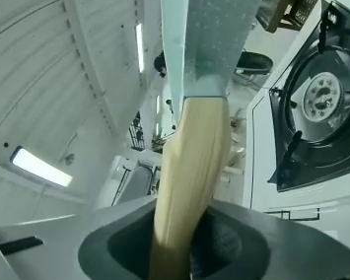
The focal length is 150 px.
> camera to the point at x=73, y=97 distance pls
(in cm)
228 cm
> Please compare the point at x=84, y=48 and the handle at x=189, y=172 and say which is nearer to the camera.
The handle at x=189, y=172
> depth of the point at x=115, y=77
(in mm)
3386 mm
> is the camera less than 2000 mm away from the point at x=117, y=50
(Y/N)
N
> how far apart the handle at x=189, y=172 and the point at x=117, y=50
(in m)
3.91 m
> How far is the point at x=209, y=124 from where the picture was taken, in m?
0.07 m
